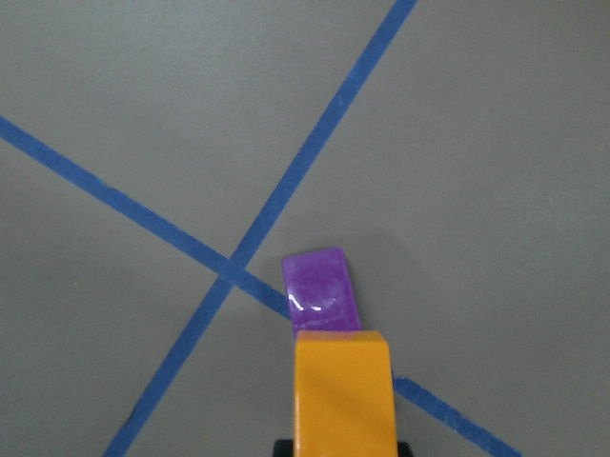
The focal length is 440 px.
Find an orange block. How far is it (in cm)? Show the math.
Position in the image: (344, 395)
Edge pixels: (294, 393), (392, 393)
Apparent span = 392 - 294 = 98 px
Actual span ≈ 3.1 cm
Depth = focal length × actual span / apparent span = 440 × 3.1 / 98 = 13.9 cm
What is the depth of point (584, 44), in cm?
23.3
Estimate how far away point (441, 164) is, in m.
0.234
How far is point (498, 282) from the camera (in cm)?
23.1
